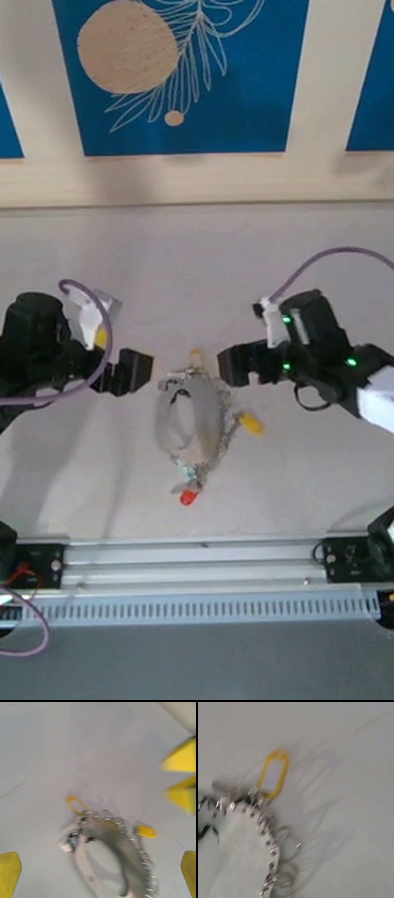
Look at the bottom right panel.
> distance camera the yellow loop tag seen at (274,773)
10.4in
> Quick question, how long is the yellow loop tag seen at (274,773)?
1.9in
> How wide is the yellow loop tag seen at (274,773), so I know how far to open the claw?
0.9in
